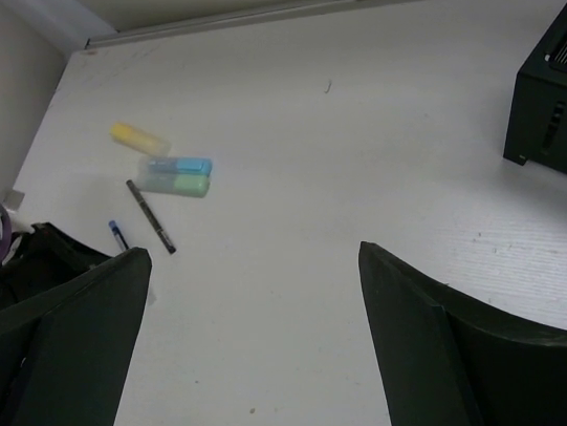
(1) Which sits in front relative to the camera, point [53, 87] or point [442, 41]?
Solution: Point [442, 41] is closer.
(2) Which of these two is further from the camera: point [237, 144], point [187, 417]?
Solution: My answer is point [237, 144].
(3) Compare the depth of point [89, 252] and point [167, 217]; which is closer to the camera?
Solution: Looks like point [89, 252].
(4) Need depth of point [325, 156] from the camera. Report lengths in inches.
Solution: 18.6 in from the camera.
